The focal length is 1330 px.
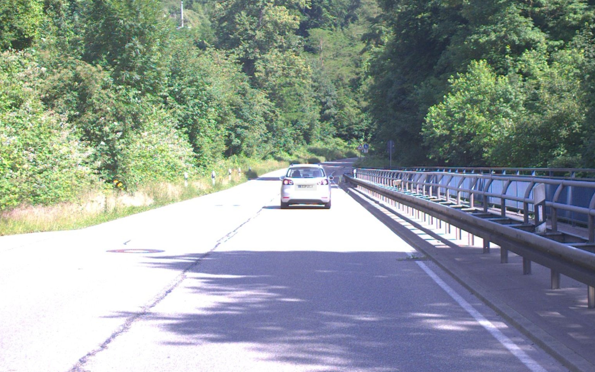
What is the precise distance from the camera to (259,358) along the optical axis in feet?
29.6

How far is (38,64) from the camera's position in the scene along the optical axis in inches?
1735

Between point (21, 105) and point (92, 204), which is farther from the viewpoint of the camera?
point (21, 105)

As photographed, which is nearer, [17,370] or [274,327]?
[17,370]

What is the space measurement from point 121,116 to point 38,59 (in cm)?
334

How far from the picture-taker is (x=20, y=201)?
29.5 metres

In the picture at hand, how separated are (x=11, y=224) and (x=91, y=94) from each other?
53.9ft

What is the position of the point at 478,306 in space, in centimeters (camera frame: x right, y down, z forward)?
(173, 114, 1273)

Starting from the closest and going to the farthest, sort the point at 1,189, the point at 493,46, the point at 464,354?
the point at 464,354
the point at 1,189
the point at 493,46

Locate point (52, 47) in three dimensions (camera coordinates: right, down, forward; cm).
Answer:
(-851, -477, 4616)

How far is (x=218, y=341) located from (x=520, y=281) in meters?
5.39

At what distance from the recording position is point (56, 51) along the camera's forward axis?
44894 mm

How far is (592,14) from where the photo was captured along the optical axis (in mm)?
75579

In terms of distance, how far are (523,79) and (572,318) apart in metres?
62.3

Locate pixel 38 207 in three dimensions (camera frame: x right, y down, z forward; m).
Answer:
(-5.95, 0.48, 30.52)

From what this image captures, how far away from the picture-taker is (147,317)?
38.7 feet

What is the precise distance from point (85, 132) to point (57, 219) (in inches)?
503

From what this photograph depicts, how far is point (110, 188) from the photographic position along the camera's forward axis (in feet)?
143

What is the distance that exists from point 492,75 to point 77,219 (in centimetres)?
4090

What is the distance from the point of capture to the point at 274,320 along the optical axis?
37.5 ft

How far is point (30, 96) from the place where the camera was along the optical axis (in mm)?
38641

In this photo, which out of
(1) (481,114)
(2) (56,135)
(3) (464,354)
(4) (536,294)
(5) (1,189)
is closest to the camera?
(3) (464,354)

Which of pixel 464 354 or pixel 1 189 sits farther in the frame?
pixel 1 189
